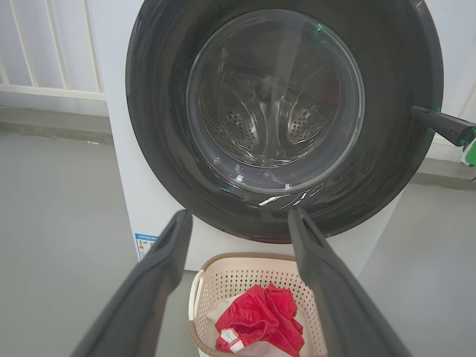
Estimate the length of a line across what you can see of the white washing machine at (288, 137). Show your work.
Physical size ≈ 53.2 cm
Edges: (113, 137), (432, 137)
Size in the image = 432 - 113 = 319 px
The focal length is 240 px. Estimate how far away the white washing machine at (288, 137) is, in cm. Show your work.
Distance from the camera = focal length · physical size / size in the image = 240 · 53.2 / 319 = 40.0 cm
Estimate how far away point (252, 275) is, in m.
0.579
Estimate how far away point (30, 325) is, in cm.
49.5
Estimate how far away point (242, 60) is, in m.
0.403
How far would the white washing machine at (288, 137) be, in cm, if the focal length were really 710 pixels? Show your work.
Distance from the camera = focal length · physical size / size in the image = 710 · 53.2 / 319 = 118.4 cm
